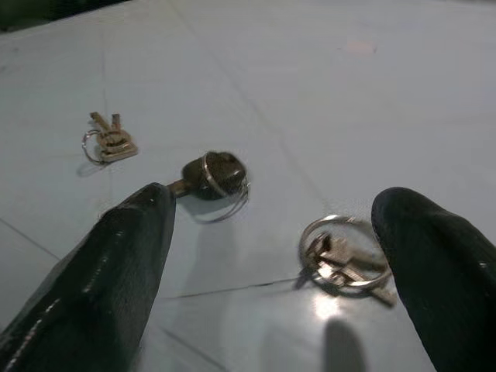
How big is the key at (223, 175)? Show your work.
Real size ≈ 3.3 cm
Edge pixels: (182, 175), (246, 175)
Size in pixels = 246 - 182 = 64 px
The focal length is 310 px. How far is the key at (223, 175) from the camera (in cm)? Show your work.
Depth = focal length * real size / size in pixels = 310 * 3.3 / 64 = 16.0 cm
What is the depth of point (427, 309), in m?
0.075
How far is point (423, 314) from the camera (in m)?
0.077
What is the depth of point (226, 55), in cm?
30.7
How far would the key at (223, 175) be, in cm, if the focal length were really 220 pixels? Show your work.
Depth = focal length * real size / size in pixels = 220 * 3.3 / 64 = 11.3 cm
